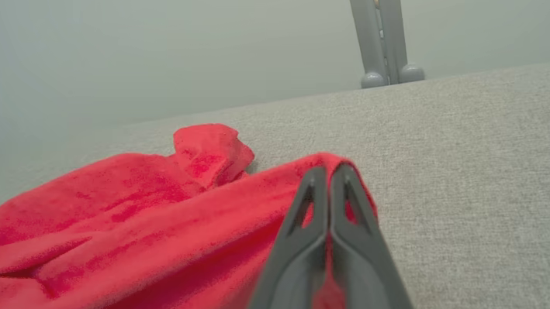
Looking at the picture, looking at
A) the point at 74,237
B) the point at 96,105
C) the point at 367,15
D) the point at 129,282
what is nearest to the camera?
the point at 129,282

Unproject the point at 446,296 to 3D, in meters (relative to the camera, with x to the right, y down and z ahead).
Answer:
(0.077, 0.064, 0.166)

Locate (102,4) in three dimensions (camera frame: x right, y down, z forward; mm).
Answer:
(-291, -257, 675)

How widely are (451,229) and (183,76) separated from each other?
2.039 ft

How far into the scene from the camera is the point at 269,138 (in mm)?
322

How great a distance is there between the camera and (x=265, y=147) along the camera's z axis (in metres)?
0.31

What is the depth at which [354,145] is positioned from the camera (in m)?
0.28

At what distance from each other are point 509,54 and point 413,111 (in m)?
0.39

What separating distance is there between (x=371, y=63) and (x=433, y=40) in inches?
4.07

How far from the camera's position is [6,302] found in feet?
0.60

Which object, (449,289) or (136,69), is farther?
(136,69)

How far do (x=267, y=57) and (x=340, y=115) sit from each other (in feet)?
1.21

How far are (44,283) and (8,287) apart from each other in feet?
0.05

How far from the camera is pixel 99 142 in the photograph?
43.2 centimetres

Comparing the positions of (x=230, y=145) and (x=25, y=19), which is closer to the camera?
(x=230, y=145)

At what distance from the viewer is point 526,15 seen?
1.690 feet

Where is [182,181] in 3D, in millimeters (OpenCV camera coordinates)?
(-51, 15, 222)

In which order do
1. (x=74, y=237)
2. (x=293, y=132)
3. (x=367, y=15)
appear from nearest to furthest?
(x=74, y=237) → (x=293, y=132) → (x=367, y=15)

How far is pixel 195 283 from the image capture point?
16.3cm

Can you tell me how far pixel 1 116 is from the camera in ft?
2.99

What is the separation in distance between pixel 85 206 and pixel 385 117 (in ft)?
0.70

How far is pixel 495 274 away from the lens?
6.53 inches
